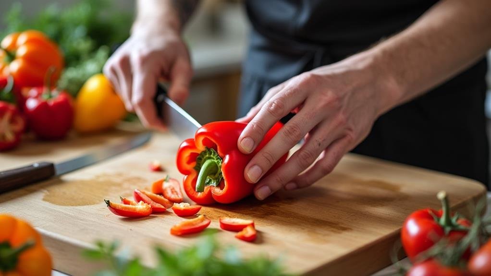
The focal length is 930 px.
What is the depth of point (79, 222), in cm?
83.8
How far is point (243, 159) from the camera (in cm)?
86.4
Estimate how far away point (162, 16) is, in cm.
113.4
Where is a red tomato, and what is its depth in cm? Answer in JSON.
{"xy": [431, 228], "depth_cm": 73.3}
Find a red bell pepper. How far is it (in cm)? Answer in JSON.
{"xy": [218, 162], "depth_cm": 87.7}
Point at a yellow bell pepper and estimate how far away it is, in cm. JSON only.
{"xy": [97, 106], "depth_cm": 117.1}
